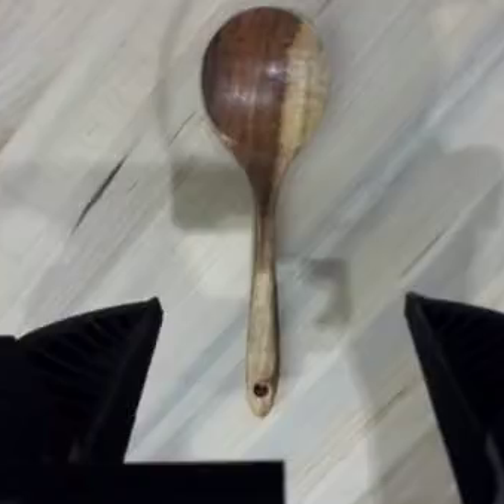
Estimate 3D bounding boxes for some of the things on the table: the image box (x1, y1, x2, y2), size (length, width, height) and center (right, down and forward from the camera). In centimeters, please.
- wooden spoon: [202, 7, 327, 416], [23.4, 6.5, 2.4], [1.6, -1.4, 31.6] cm

